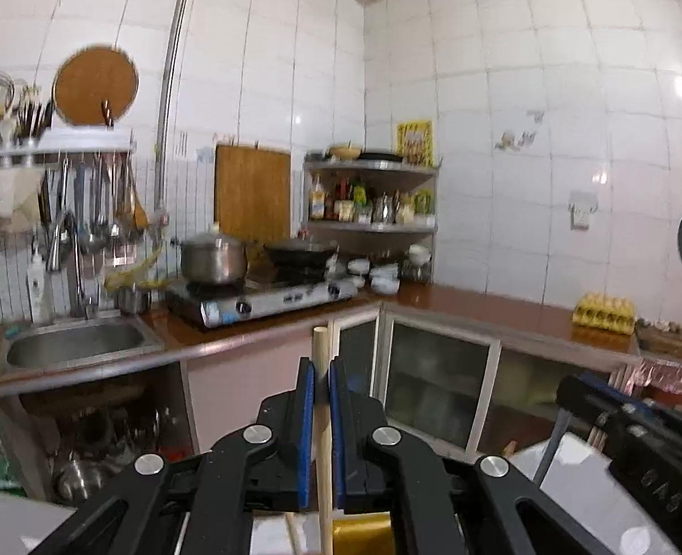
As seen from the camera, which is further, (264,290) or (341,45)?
(341,45)

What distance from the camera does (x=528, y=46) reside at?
135.7 cm

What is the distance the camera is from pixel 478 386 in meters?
1.251

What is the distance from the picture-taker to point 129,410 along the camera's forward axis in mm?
1110

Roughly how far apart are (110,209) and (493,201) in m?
1.769

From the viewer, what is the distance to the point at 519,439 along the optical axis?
1.157 metres

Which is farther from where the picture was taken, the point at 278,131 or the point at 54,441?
the point at 278,131

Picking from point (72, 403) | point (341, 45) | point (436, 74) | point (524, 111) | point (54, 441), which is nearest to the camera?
point (72, 403)

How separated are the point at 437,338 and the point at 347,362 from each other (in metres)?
0.385

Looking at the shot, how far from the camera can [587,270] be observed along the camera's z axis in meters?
1.367

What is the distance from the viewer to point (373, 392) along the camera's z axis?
158.4 centimetres

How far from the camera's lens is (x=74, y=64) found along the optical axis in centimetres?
84.1

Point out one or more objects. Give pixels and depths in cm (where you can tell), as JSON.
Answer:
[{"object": "sink", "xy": [76, 344], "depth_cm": 78.2}, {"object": "egg tray", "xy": [604, 313], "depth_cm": 110.6}, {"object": "corner shelf", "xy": [370, 195], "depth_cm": 195.2}, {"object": "wooden stick-like utensil handle", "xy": [323, 465]}, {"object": "kitchen counter", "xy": [488, 313], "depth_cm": 135.3}, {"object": "gas stove", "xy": [264, 299], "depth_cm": 113.5}]

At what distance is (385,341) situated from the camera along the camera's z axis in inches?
59.57

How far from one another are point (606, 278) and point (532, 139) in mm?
773

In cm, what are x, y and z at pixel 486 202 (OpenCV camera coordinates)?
(77.1, -39.2, 169.6)

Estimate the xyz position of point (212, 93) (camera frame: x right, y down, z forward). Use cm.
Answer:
(-57.4, -84.8, 135.4)

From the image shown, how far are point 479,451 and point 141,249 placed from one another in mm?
1636
